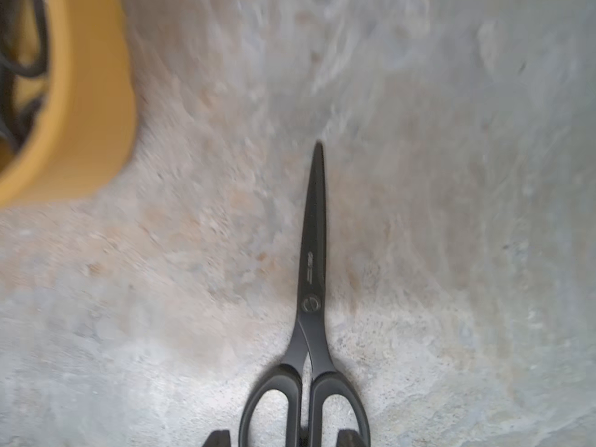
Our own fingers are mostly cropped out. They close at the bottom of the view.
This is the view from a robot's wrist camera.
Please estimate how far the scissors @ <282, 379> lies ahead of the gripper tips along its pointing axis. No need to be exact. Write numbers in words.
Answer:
Sixty millimetres
